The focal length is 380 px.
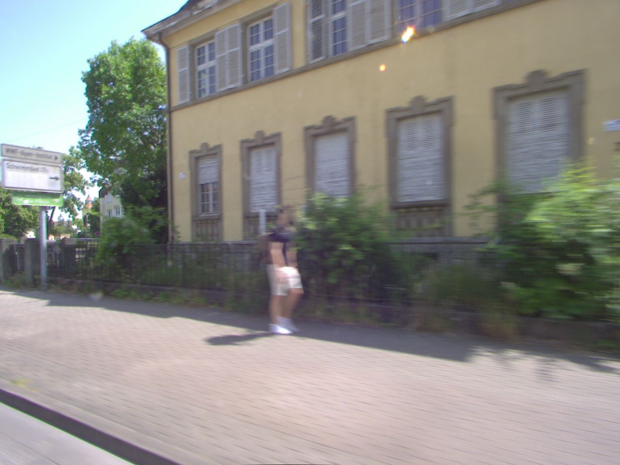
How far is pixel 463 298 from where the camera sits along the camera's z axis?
578 centimetres

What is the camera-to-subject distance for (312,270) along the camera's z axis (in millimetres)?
7004

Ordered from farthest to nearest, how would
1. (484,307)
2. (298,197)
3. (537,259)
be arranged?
(298,197) → (484,307) → (537,259)

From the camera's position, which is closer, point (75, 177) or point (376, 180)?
point (376, 180)

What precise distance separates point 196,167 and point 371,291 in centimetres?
925

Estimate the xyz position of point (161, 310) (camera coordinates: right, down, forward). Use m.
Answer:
(-2.97, 1.49, 7.38)

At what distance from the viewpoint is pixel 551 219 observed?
5285 millimetres

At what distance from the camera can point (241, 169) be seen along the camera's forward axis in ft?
39.8

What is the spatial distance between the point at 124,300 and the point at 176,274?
139cm

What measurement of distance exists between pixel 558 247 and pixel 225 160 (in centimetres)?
990

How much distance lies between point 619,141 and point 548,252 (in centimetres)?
397

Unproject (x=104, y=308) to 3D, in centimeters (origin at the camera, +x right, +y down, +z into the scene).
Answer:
(-428, 152, 763)

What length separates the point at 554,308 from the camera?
5.10 m

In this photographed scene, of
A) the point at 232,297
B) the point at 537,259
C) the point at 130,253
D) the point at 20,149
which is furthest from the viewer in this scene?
the point at 20,149

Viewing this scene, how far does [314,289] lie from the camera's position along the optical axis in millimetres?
6605

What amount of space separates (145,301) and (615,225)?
27.6 ft

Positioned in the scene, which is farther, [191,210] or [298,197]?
[191,210]

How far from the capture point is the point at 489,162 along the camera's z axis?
8.63 metres

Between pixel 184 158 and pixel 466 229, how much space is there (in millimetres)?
9688

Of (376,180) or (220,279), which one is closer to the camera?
(220,279)

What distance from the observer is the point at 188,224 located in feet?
44.4

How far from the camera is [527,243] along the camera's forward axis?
5.44 meters

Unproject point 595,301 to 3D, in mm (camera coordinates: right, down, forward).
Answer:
(3345, 783, 4677)
